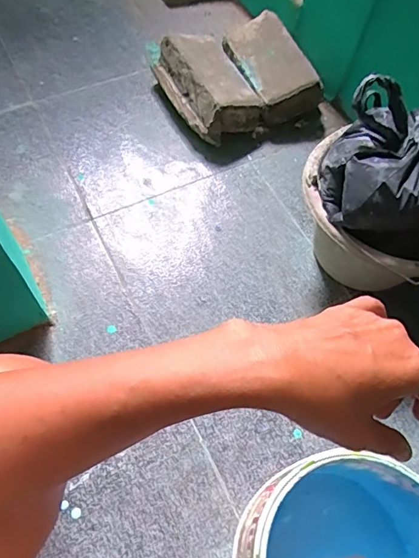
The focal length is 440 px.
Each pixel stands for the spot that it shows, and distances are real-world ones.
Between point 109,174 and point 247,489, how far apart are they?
0.550 metres

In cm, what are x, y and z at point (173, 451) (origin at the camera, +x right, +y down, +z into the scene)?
(-4.7, 22.4, 56.0)

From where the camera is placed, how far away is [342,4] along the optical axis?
784 millimetres

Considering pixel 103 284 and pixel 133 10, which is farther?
pixel 133 10

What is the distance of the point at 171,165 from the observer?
2.627ft

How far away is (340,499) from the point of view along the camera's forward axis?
0.484 m

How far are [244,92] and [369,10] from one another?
225 mm

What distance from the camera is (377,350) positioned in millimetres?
239

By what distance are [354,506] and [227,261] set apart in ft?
1.240

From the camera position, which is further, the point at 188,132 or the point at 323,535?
the point at 188,132

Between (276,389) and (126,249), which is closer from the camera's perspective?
(276,389)

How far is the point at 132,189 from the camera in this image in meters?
0.762

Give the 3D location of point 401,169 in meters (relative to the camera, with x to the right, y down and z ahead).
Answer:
(0.214, -0.122, 0.511)

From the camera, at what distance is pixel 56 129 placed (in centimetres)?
82.1

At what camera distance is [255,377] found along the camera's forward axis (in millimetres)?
212

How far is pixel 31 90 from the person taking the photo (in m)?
0.855

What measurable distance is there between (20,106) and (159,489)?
73.0cm

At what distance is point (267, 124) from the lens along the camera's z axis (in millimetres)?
833

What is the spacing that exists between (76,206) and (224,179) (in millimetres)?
260

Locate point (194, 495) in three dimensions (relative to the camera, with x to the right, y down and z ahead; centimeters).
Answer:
(-1.9, 26.7, 53.3)

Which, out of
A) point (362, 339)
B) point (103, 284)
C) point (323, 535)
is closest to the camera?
point (362, 339)

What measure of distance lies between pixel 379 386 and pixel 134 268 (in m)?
0.510

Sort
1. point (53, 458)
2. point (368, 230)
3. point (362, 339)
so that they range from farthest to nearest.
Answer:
point (368, 230)
point (362, 339)
point (53, 458)
